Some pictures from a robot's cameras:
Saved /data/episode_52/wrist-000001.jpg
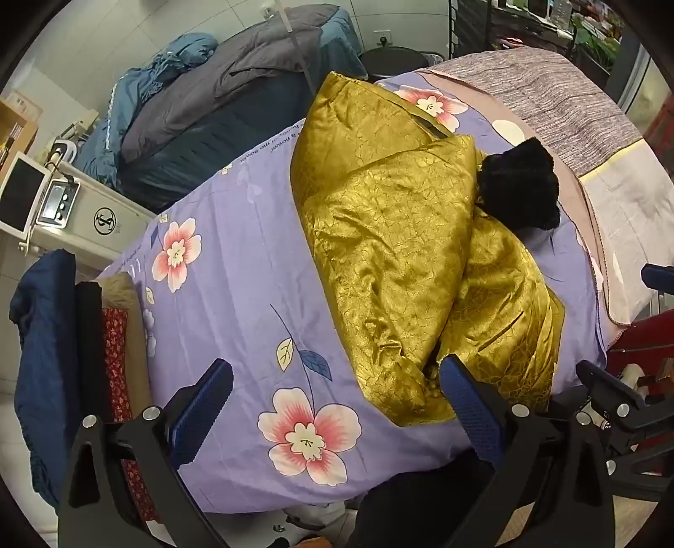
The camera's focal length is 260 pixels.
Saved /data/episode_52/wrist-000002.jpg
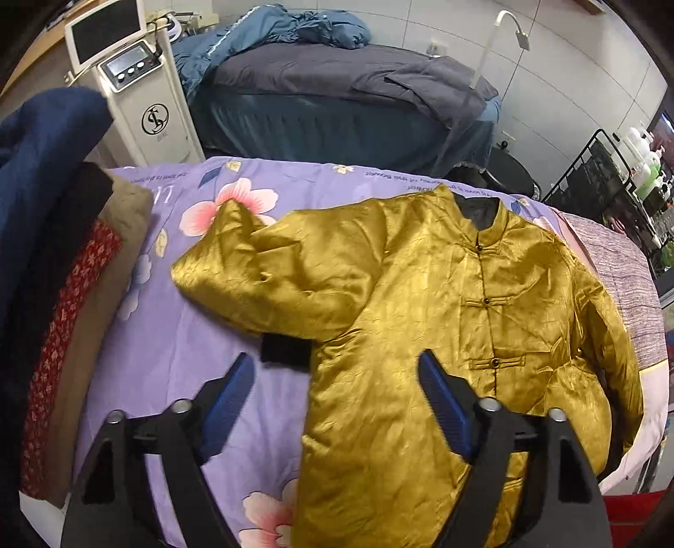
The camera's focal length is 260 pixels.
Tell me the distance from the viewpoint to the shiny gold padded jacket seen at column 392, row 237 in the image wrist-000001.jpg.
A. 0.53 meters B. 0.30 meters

B

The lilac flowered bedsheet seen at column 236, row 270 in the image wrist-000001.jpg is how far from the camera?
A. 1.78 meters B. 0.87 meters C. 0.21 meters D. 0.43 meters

D

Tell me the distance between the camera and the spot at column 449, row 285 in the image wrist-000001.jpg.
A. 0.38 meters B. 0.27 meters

B

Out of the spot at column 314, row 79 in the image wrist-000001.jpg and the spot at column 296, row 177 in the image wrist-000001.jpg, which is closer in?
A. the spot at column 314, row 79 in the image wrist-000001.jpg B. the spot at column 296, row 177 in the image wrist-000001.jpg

B

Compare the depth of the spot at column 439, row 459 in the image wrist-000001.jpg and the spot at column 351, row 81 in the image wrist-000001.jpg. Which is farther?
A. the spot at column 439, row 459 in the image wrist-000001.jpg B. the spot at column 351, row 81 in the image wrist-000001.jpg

B

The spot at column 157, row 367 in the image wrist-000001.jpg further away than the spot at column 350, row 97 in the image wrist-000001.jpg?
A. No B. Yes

B

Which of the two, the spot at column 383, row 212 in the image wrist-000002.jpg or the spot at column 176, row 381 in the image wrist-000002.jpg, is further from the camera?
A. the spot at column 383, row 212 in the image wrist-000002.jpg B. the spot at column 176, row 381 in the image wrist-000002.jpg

A

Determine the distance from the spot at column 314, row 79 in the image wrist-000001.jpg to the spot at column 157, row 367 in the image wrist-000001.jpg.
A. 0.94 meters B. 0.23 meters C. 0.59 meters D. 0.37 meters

A

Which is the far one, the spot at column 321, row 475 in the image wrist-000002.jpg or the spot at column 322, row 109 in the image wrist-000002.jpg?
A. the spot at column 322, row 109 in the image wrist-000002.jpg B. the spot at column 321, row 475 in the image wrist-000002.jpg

A

